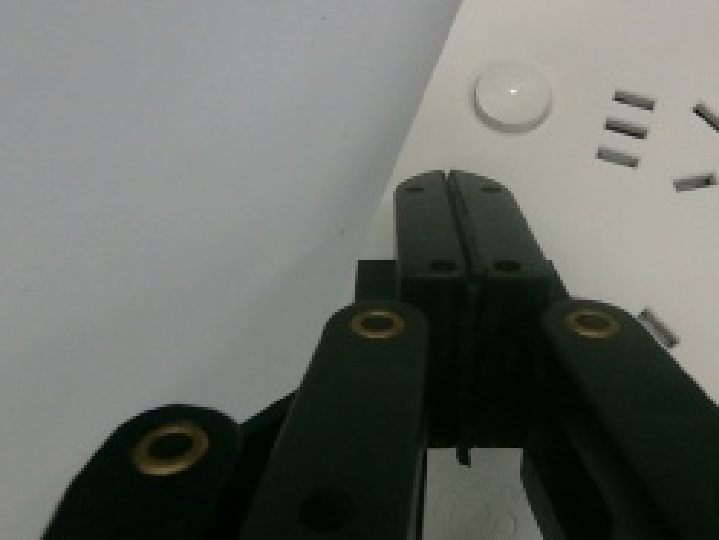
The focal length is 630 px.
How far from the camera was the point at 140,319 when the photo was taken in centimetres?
15.5

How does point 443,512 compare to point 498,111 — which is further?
point 498,111

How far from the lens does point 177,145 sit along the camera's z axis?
6.65 inches

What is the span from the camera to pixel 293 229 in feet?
0.513

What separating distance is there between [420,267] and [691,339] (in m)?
0.055

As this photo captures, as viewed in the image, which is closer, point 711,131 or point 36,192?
point 711,131

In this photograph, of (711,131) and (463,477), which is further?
(711,131)

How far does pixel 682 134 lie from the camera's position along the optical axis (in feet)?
0.380

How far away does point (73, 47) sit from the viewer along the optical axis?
0.607ft

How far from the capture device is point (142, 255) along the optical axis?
16.1 cm

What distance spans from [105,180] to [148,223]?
0.062 ft

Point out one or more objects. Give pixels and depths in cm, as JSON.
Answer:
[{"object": "strip", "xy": [642, 85], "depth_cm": 12.0}]

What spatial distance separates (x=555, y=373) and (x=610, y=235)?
0.169ft

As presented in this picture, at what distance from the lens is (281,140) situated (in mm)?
165

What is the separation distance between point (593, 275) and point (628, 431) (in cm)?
5.7

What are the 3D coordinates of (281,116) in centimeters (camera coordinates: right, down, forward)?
(-2.0, -4.1, 16.7)

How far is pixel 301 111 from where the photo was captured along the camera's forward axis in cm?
16.7

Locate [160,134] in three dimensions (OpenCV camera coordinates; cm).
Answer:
(-5.3, -3.6, 17.1)
